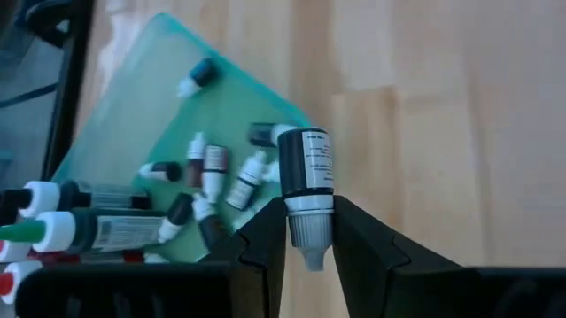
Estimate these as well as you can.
Relative to point x=349, y=259, point x=380, y=169 is further back by 111mm.
The green tray at x=141, y=96 and point x=440, y=137 differ in depth, and the closer of them is point x=440, y=137.
The z-distance from the camera to point x=222, y=205 is 245mm.
